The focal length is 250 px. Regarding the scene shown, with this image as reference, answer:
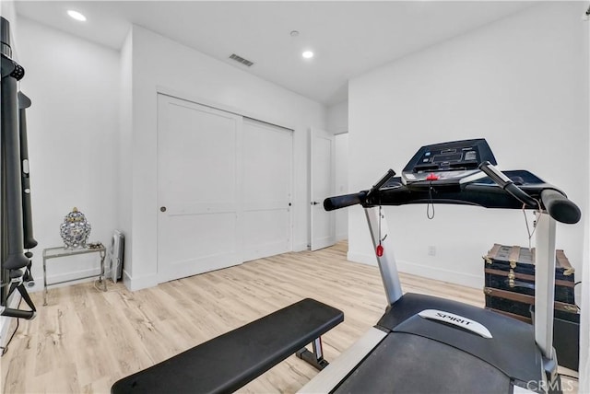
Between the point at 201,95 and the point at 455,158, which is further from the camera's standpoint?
the point at 201,95

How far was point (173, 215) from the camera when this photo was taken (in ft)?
10.5

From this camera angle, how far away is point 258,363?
3.47ft

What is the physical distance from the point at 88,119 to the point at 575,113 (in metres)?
5.24

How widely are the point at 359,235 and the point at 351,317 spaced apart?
192 centimetres

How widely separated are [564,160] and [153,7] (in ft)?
14.2

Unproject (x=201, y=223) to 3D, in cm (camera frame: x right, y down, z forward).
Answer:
(-128, 36, 346)

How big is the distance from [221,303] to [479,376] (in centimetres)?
215

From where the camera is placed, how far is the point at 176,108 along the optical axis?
3.20 metres

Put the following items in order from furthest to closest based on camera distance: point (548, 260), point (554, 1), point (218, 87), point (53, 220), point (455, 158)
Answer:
point (218, 87)
point (53, 220)
point (554, 1)
point (455, 158)
point (548, 260)

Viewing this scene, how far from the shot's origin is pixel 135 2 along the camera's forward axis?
253cm

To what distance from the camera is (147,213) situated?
295 centimetres

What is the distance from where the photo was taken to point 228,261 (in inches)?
147

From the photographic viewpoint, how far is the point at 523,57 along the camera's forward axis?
2.64 m

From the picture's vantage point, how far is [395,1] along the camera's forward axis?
2.52m

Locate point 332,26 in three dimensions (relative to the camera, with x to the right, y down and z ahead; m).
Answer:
(0.42, -1.95, 2.88)

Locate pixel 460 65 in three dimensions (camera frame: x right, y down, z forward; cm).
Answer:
(198, -157, 304)

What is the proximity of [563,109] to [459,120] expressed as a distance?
86 cm

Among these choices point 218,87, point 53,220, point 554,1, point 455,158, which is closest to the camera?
point 455,158

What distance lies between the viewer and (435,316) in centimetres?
143

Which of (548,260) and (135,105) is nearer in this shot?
(548,260)

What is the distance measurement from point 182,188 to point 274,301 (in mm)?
1851

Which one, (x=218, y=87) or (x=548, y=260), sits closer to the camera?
(x=548, y=260)
